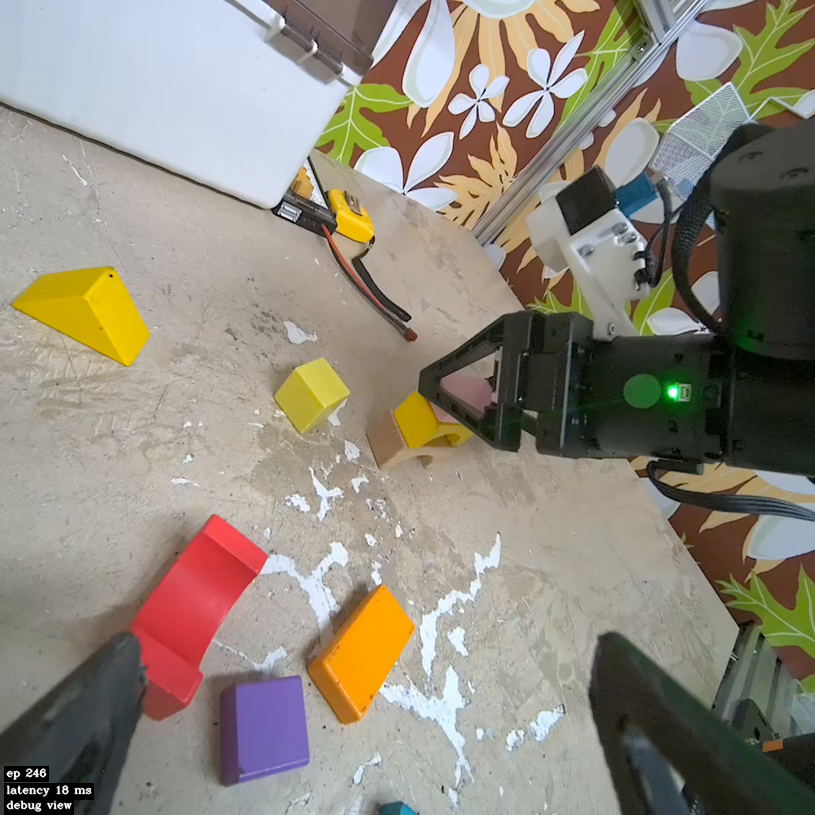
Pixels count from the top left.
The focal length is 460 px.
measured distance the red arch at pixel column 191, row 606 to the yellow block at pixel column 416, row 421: 16.9 centimeters
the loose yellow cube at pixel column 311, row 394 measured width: 4.1 centimeters
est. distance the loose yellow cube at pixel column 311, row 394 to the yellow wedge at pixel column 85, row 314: 12.3 centimeters
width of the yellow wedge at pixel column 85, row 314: 3.9 centimeters
